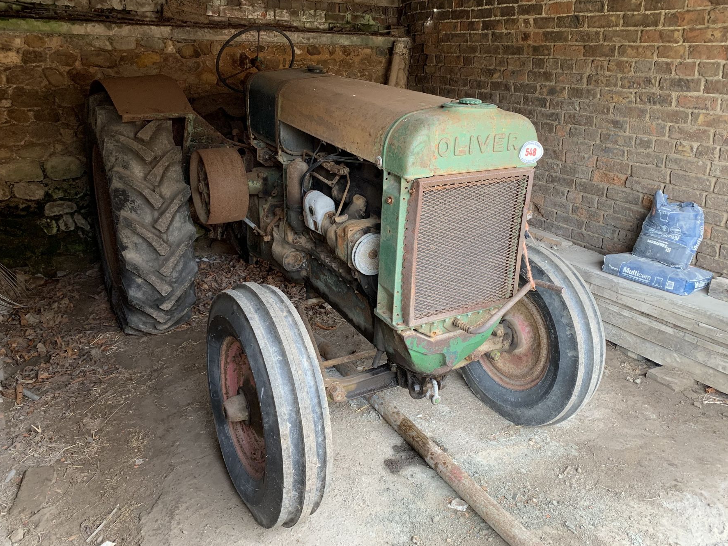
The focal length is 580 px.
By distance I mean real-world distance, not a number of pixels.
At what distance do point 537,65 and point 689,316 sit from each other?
6.73 ft

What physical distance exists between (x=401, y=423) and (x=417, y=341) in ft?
1.94

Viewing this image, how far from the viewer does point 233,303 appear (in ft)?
6.73

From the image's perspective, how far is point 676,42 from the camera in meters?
3.27

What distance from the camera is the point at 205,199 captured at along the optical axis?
10.0 feet

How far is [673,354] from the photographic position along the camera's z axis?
10.3 ft

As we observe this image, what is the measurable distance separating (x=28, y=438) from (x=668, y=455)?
278 centimetres

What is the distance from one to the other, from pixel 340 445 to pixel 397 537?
1.78 ft

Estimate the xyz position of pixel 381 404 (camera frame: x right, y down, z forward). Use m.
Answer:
(0.08, 0.60, 2.66)

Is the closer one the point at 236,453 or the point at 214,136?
the point at 236,453

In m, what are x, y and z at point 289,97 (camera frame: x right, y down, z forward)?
(-0.35, -0.82, 2.70)

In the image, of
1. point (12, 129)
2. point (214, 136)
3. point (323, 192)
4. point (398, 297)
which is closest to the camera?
point (398, 297)

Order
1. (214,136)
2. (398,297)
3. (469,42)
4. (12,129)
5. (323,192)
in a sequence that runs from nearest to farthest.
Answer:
1. (398,297)
2. (323,192)
3. (214,136)
4. (12,129)
5. (469,42)

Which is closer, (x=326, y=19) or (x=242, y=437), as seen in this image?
(x=242, y=437)

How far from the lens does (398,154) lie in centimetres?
182

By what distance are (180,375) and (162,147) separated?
1.17 metres

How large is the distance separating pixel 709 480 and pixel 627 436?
36 cm

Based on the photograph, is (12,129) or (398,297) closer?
(398,297)

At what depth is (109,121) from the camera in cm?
299

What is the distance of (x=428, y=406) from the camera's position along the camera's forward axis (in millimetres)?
2839

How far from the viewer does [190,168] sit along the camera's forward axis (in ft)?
10.1

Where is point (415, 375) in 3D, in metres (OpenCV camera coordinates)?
(0.21, 0.41, 2.33)

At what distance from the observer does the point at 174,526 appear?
2.09 m
